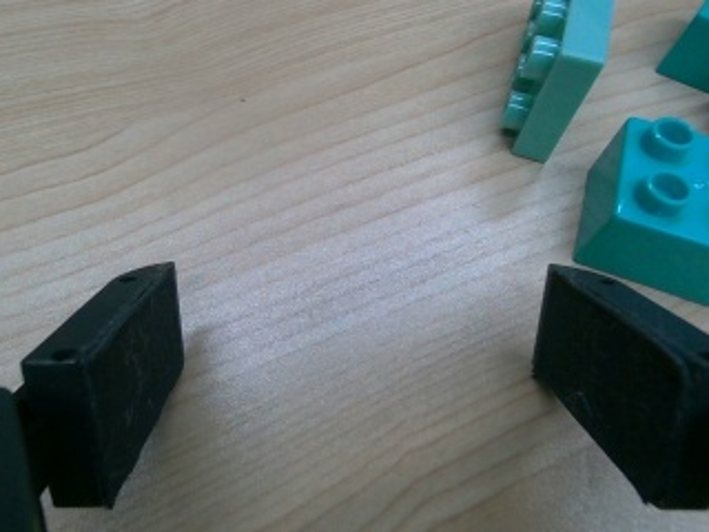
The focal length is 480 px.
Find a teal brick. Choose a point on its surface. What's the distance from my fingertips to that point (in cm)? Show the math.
Where the fingertips would meet: pixel (353, 298), depth ≈ 11.4 cm
Teal brick: pixel (685, 218), depth ≈ 9.9 cm
Ahead = object depth - fingertip depth = 9.9 - 11.4 = -1.5 cm
Right of the fingertips ≈ 6.7 cm
Down from the fingertips ≈ -1.7 cm
Total distance = sqrt(ahead^2 + right^2 + down^2) = sqrt((-1.5)^2 + 6.7^2 + (-1.7)^2) = 7.1 cm
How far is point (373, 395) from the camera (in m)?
0.100
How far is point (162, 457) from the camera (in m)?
0.094
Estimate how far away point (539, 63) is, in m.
0.112
